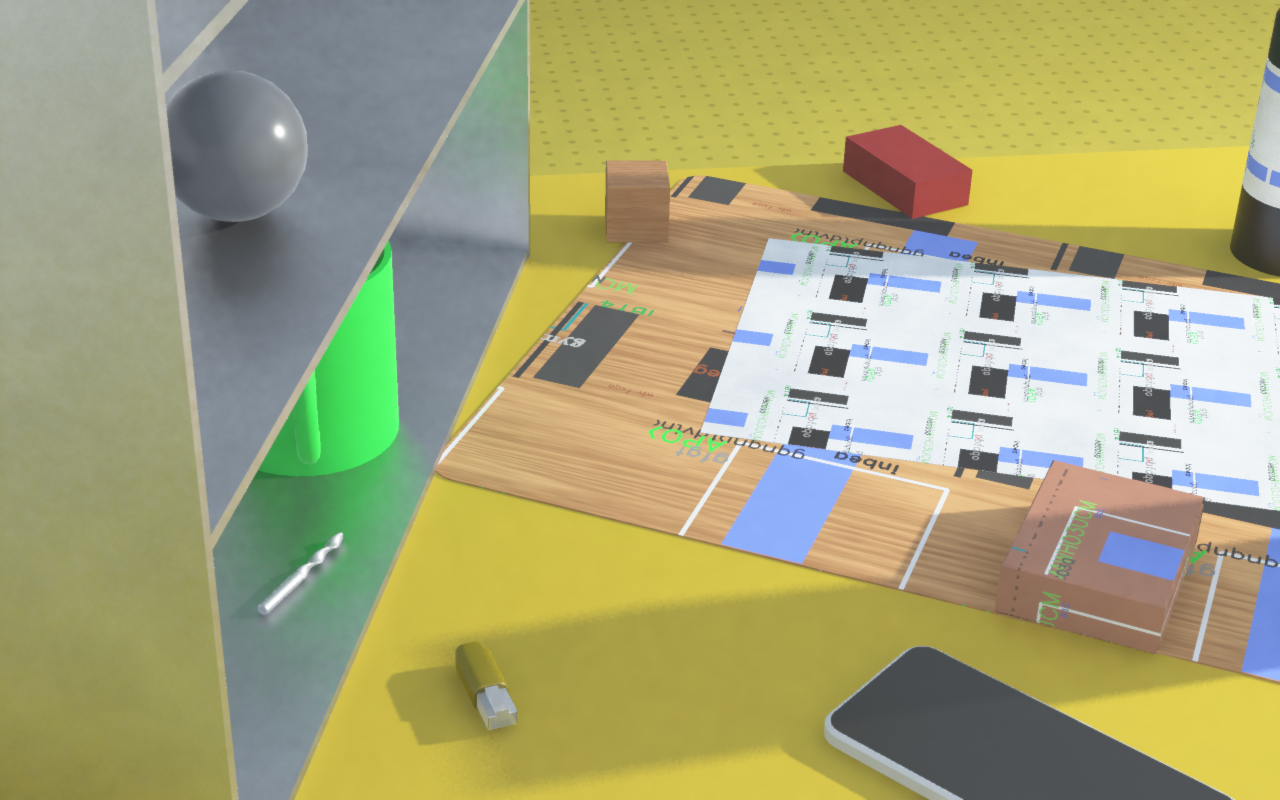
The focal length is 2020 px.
Query: Can you tell if the block @ (907, 171) is more than 200 cm away from the camera?
Result: No.
Query: Estimate depth: the box @ (1101, 556). Measure in cm. Roughly is fine.
Result: 84 cm.
Query: 150 cm — is the cube @ (637, 201) closer than that to the camera?
Result: Yes.
Query: Tell me how much more distant the surface at (902, 410) is than the surface at (214, 429). Measure in cm. Roughly is fine.
Result: 32 cm.
